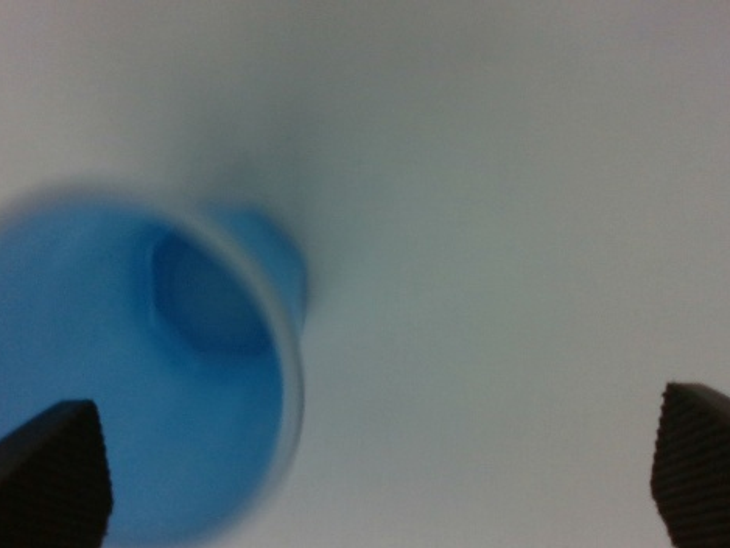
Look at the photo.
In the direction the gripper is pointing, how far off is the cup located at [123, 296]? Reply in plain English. In the gripper's forward direction, the gap from the tips to the cup located at [123, 296] measures 7.7 cm.
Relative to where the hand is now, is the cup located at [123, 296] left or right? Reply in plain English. To bring the tool in line with the cup located at [123, 296], nudge it left.
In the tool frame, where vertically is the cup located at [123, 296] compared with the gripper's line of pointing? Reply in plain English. The up/down move of the end effector in its own frame that lines it up with the cup located at [123, 296] is 0.2 cm up.
